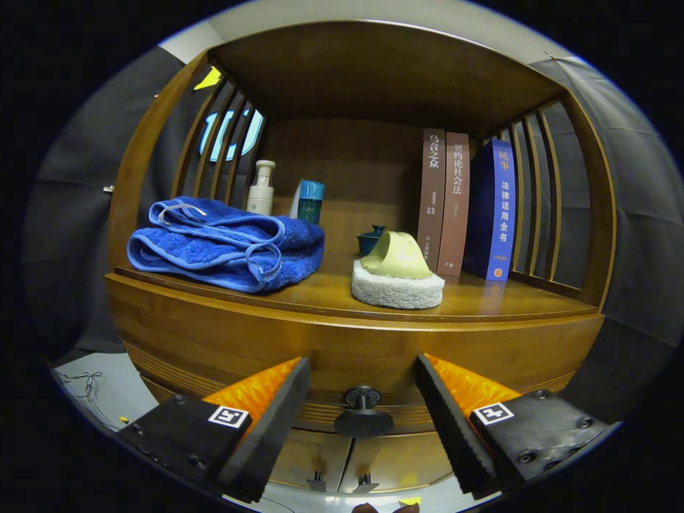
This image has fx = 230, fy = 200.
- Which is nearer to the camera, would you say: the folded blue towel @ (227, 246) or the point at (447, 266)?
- The folded blue towel @ (227, 246).
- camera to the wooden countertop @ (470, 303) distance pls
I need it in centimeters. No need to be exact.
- 17 centimeters.
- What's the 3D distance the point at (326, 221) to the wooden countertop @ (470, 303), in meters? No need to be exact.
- 0.36 meters.
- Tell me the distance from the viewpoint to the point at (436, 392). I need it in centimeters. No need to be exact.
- 9 centimeters.
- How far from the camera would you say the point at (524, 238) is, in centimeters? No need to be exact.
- 32 centimeters.
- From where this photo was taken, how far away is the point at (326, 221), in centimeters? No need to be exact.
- 48 centimeters.
